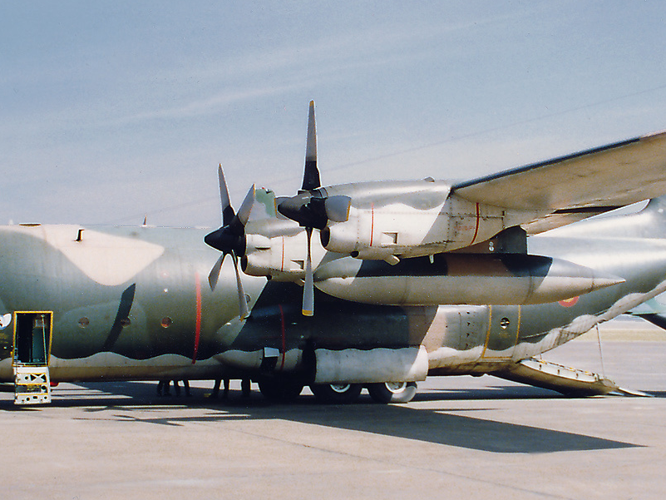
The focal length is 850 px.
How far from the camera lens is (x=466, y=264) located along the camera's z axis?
16.5 m

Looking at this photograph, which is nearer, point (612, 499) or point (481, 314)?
point (612, 499)

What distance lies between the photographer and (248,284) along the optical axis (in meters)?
18.7

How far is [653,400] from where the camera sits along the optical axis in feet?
71.3

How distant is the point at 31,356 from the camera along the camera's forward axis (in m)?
17.6

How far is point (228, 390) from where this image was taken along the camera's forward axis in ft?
72.7

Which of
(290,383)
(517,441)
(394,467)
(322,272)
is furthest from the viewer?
(290,383)

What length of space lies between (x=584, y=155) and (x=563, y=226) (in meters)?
7.43

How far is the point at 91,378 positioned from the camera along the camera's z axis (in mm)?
18094

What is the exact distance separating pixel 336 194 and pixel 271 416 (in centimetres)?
495

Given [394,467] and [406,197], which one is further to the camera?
[406,197]

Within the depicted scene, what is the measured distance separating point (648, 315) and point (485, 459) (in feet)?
91.1

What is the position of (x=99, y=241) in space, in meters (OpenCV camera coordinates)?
(-5.04, -0.18, 18.36)

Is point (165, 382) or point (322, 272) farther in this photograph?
point (165, 382)

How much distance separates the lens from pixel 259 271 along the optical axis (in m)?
16.3

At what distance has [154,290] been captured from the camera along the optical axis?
18065 mm

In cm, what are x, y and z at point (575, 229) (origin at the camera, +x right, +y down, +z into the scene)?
(618, -53, 2180)

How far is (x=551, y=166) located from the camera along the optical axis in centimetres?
1365

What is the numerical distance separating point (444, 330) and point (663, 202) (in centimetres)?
725

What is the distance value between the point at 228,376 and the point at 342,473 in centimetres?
898

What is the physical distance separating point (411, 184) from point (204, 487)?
24.6ft

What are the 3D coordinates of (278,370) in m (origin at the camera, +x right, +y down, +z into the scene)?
(-1.19, 2.65, 18.68)

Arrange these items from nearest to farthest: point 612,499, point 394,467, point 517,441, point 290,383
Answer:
point 612,499
point 394,467
point 517,441
point 290,383
